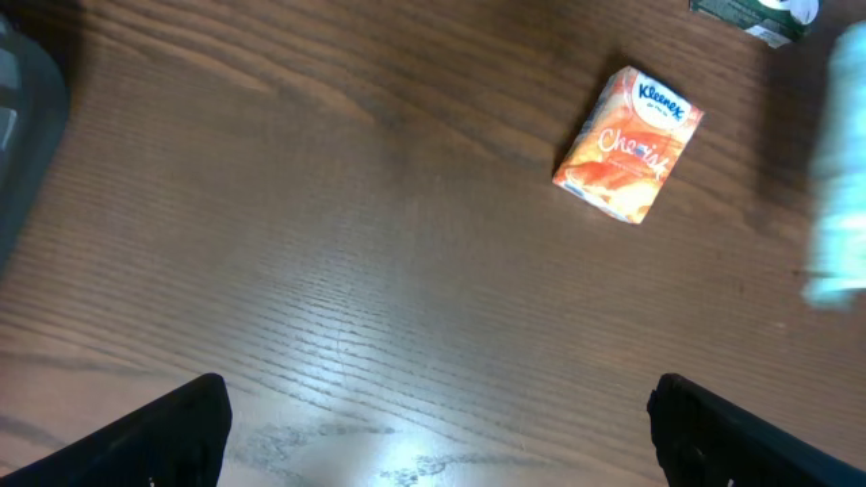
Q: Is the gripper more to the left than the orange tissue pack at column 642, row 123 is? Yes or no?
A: yes
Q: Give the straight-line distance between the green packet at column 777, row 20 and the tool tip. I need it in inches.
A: 11.7
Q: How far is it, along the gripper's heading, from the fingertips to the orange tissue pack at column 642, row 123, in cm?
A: 17.4
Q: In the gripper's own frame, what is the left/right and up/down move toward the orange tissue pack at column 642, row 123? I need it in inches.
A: 4.5 right, then 1.0 up
